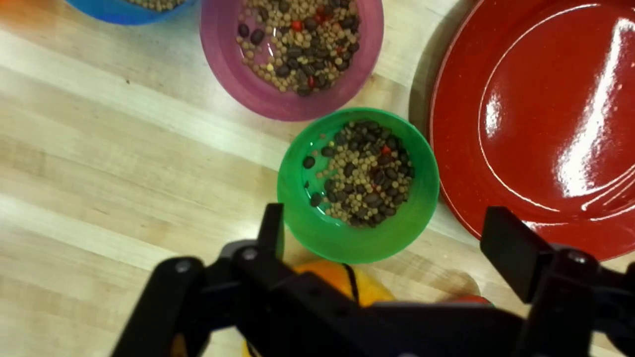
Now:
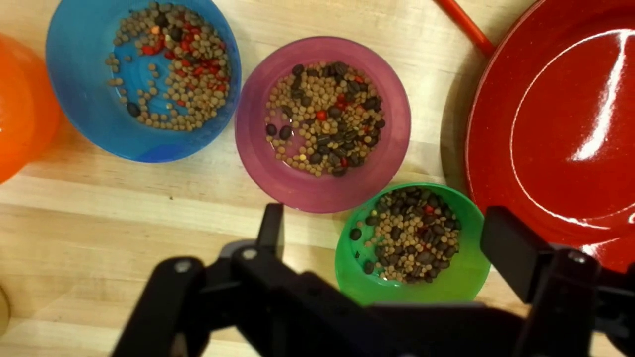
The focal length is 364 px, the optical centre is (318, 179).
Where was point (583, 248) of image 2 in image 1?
[530, 224]
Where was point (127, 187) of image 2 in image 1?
[84, 59]
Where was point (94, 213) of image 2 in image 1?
[45, 80]
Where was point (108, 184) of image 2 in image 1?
[65, 51]
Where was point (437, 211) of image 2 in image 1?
[394, 154]
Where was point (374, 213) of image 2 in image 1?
[331, 144]
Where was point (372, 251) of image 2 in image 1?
[322, 183]
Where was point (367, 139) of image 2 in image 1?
[338, 60]
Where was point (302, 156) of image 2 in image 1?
[270, 67]
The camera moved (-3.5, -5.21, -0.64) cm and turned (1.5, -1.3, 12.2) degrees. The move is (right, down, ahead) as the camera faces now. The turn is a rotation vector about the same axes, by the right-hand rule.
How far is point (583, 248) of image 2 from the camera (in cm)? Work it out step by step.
Match in image 1: (530, 224)
Lens distortion: small
Corrected for the turn = (530, 224) rotated by (-1.5, 1.3, -12.2) degrees = (547, 187)
Disparity in y = 187 - 248 = -61 px
Pixels from centre = 187 - 179 = 8 px
Depth = (focal length · move down - pixels from centre · move ahead) / disparity = (364 · (-5.21) - 8 · (-0.64)) / (-61) = (-1896.44 - (-5.12)) / (-61) = -1891.32 / (-61) = 31.0 cm
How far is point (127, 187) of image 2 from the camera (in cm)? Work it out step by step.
Match in image 1: (84, 59)
Lens distortion: small
Corrected for the turn = (84, 59) rotated by (-1.5, 1.3, -12.2) degrees = (78, 121)
Disparity in y = 121 - 187 = -66 px
Pixels from centre = 121 - 179 = -58 px
Depth = (focal length · move down - pixels from centre · move ahead) / disparity = (364 · (-5.21) - (-58) · (-0.64)) / (-66) = (-1896.44 - 37.12) / (-66) = -1933.56 / (-66) = 29.3 cm
